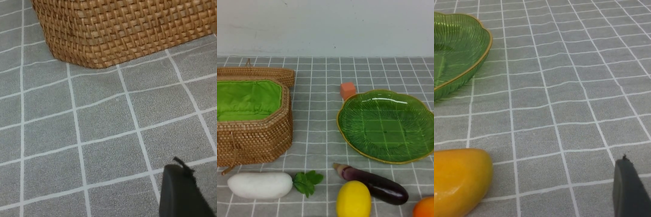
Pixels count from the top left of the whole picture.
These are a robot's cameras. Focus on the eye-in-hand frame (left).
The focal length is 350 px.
The point at 204,182 lies at roughly twenty-four centimetres from the camera.
As for the point at 43,86 and the point at 5,43, the farther away is the point at 5,43.
In terms of distance to the camera, between the point at 104,119 and the point at 147,183 the larger belongs to the point at 104,119.
Comparing the point at 204,139 with the point at 74,70, the object at greater depth is the point at 74,70.
The vector from the point at 147,183 to the point at 204,182 has a length of four centimetres.
